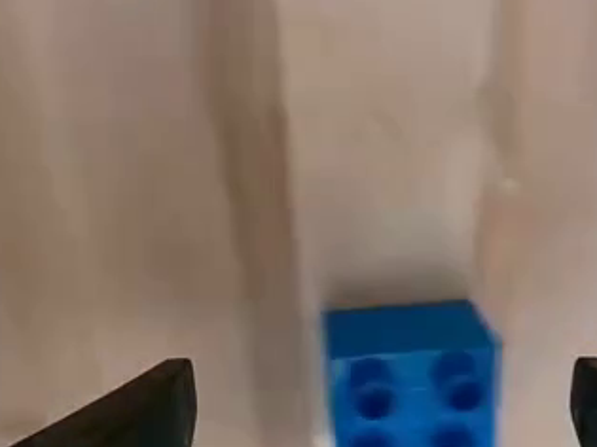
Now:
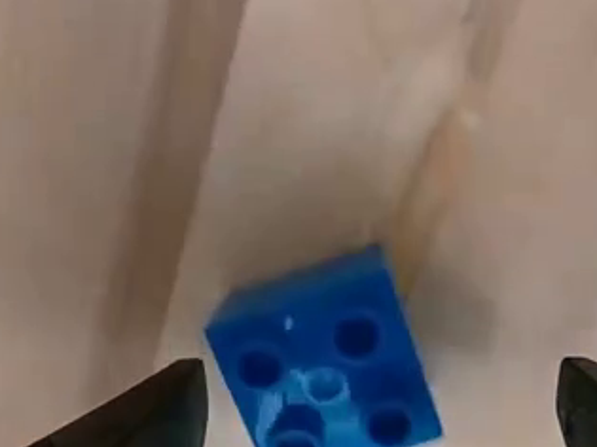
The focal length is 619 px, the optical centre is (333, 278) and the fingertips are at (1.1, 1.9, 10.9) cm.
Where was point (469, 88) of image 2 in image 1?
[501, 160]
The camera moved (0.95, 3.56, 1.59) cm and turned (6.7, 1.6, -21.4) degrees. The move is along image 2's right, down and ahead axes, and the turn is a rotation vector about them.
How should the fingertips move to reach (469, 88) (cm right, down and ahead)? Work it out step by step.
Match in image 1: (501, 160)
Lens distortion: small
Corrected for the turn = (501, 160) rotated by (-6.7, -1.6, 21.4) degrees = (499, 297)
Disparity in y = 297 − 88 = 209 px
Pixels from centre = 297 − 278 = 19 px
Depth = (focal length × move down − pixels from centre × move ahead) / disparity = (619 × 3.56 − 19 × 1.59) / 209 = (2203.64 − 30.21) / 209 = 2173.43 / 209 = 10.4 cm
Right of the camera = (x − centre x) × depth / focal length = (469 − 333) × 10.4 / 619 = 2.3 cm
Down from the camera = (y − centre y) × depth / focal length = (88 − 278) × 10.4 / 619 = -3.2 cm
Offset = (right, down, depth) − fingertips = (2.3, -3.2, 10.4) − (1.1, 1.9, 10.9) = (1.2, -5.1, -0.5) cm
Would the fingertips close on that exact spot? no
